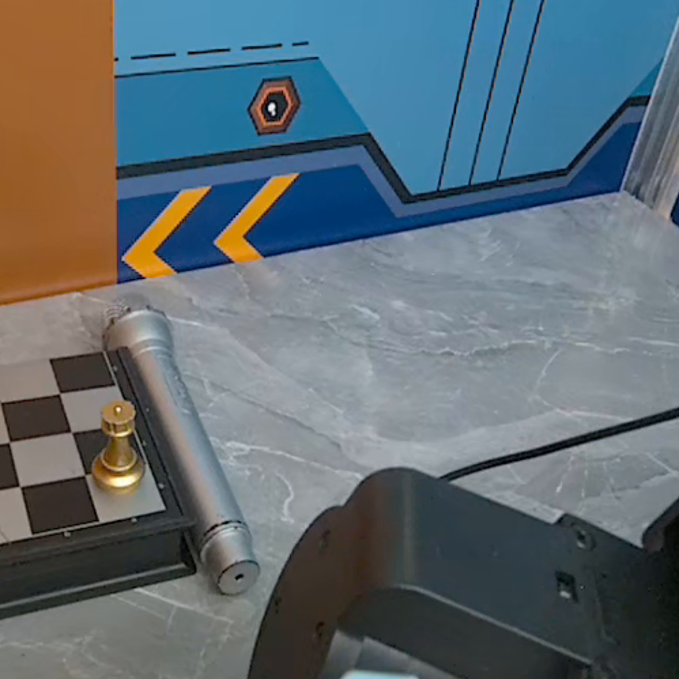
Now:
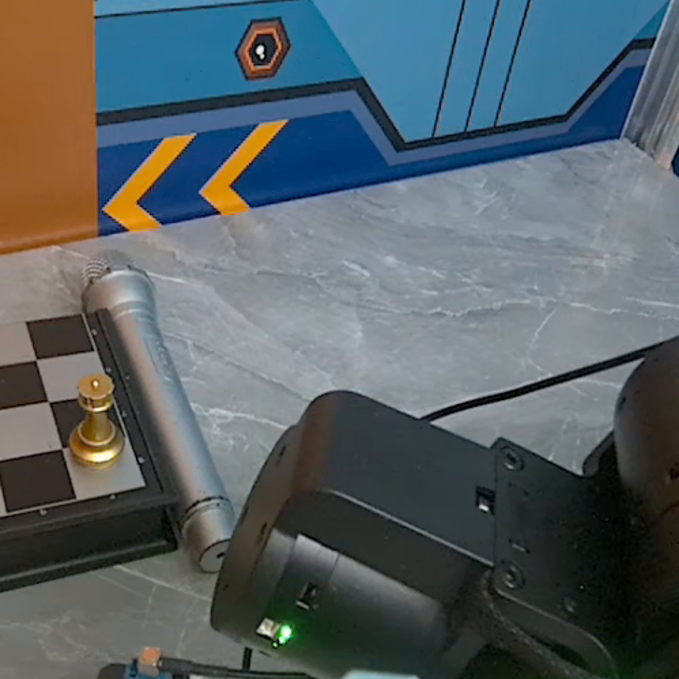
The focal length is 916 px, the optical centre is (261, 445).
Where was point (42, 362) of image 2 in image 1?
[65, 396]
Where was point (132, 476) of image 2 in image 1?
[152, 500]
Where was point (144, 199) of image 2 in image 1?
[162, 248]
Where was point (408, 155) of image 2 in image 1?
[415, 207]
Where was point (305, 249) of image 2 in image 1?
[316, 294]
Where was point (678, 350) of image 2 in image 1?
moved
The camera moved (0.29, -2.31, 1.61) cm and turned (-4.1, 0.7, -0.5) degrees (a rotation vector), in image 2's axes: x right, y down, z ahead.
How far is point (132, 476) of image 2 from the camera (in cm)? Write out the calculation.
In image 1: (152, 500)
Lens distortion: small
Corrected for the turn = (152, 500) rotated by (4.1, -0.7, 0.5) degrees = (141, 433)
Disparity in y = 433 - 476 = -43 px
Pixels from centre = 433 - 445 = -12 px
Depth = (focal length * move down - pixels from centre * move ahead) / disparity = (916 * (-2.31) - (-12) * 1.61) / (-43) = (-2115.96 - (-19.32)) / (-43) = -2096.64 / (-43) = 48.8 cm
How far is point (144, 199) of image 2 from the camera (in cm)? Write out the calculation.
In image 1: (162, 248)
Lens distortion: small, but non-square pixels can throw off triangulation
Depth by eye: about 73.2 cm
